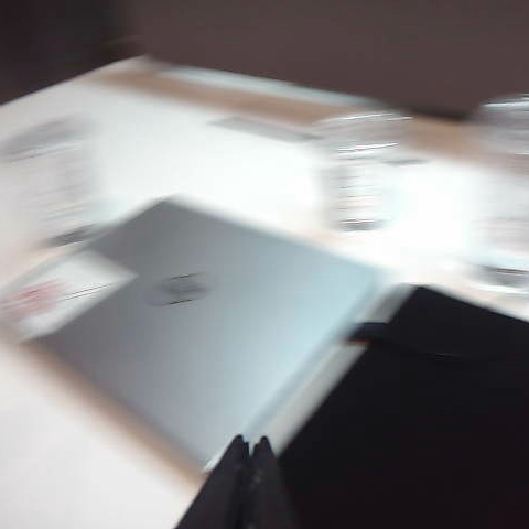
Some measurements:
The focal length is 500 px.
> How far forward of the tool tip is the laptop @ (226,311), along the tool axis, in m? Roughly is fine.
0.29 metres
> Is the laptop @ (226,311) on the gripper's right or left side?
left
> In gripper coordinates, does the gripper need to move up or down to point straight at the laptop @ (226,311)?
down
